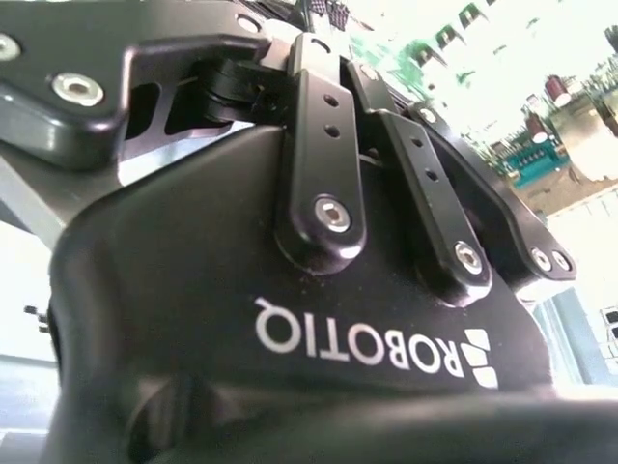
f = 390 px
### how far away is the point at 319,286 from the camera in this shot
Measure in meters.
0.073 m

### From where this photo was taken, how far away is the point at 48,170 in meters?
0.075 m

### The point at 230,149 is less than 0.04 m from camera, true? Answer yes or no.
No

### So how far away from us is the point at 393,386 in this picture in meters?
0.066 m

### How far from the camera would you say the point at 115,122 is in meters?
0.074 m

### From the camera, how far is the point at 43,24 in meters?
0.078 m

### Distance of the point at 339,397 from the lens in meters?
0.060 m

